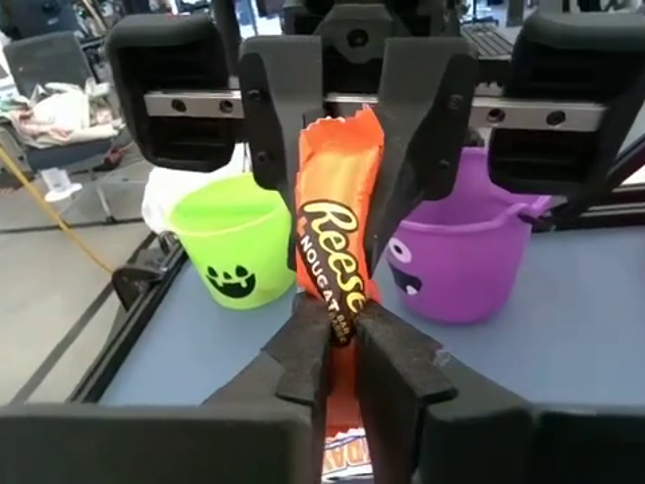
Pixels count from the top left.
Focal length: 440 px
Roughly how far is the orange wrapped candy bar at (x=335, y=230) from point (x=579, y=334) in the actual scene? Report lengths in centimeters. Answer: 38.6
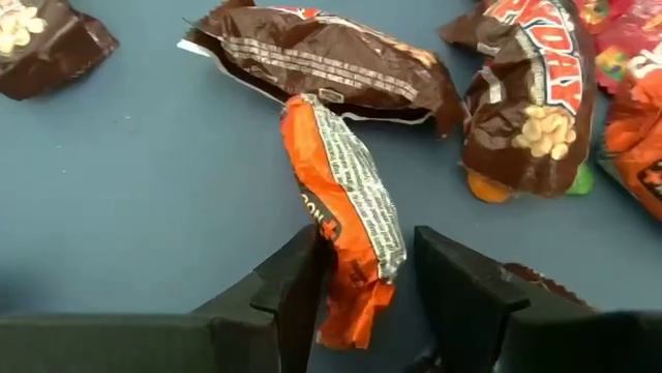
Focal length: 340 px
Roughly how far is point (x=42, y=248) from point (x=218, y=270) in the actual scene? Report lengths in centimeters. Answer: 5.3
